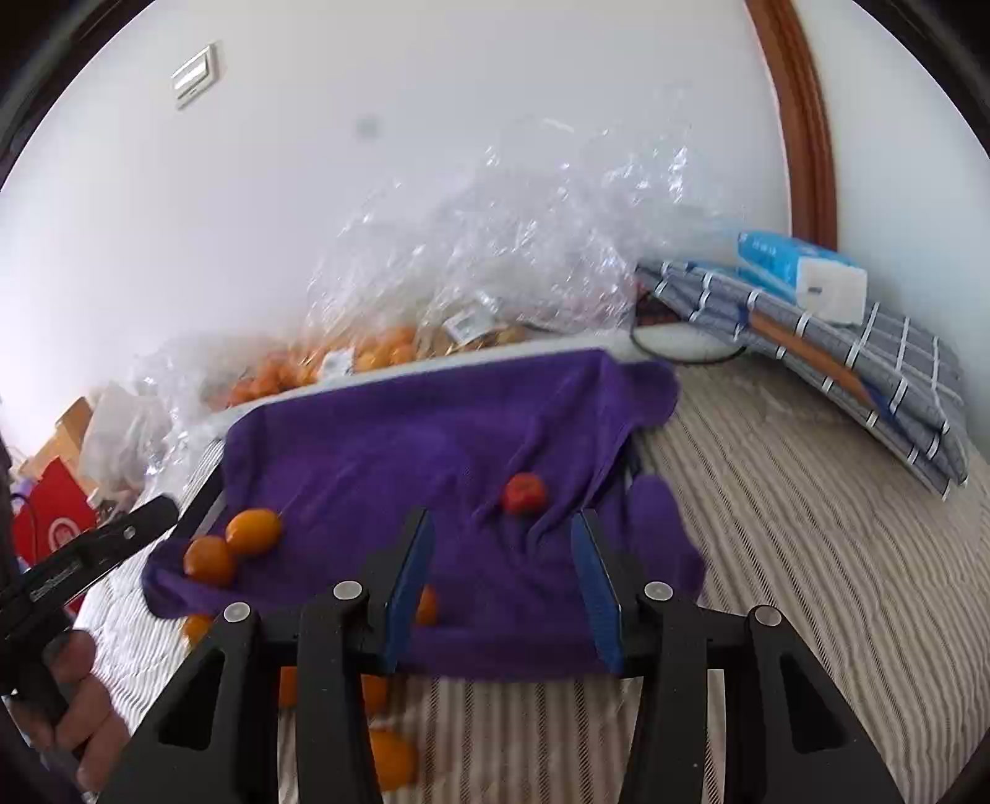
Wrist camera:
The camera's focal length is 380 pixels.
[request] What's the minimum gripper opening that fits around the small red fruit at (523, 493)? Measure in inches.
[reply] 1 inch
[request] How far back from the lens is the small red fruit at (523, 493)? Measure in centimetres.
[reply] 20 centimetres
